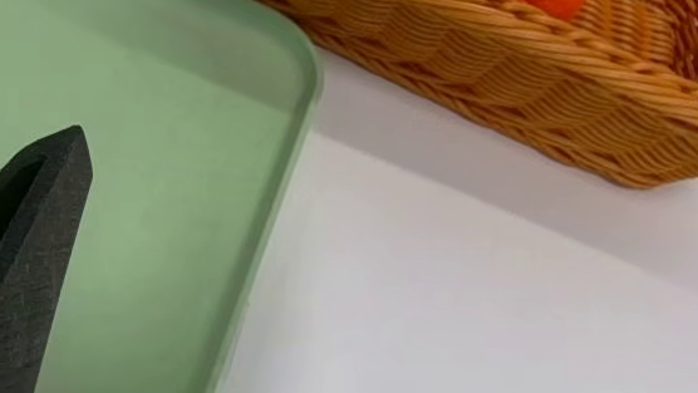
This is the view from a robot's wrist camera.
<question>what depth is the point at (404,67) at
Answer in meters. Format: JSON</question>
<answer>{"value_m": 0.360}</answer>
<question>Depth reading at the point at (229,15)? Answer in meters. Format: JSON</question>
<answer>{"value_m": 0.350}</answer>
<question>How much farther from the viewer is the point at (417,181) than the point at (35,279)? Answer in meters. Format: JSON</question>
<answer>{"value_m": 0.250}</answer>
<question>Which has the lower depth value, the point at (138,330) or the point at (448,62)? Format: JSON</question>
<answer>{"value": "point at (138,330)"}</answer>
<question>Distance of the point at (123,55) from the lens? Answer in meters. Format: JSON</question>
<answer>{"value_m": 0.325}</answer>
